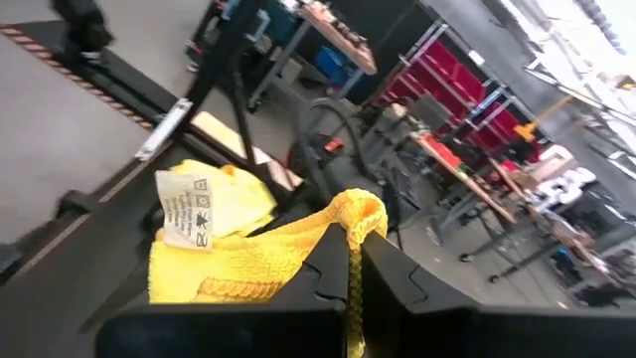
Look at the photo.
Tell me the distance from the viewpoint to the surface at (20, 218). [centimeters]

Estimated at 115.8 centimeters.

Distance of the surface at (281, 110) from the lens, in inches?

The surface at (281, 110) sits about 129.2 inches away.

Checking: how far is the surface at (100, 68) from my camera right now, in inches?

Roughly 27.9 inches from the viewpoint.

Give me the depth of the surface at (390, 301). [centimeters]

I'd say 6.6 centimeters.

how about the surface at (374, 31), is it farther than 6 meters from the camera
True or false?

False.

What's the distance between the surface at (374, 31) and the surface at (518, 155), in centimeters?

Around 264.5 centimeters, point to point.

